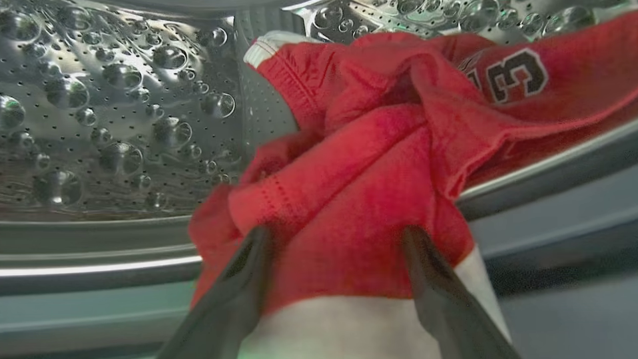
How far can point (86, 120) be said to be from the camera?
27.0 centimetres

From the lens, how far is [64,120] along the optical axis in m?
0.264

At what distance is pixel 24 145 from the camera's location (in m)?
0.245

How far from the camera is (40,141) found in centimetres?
25.1
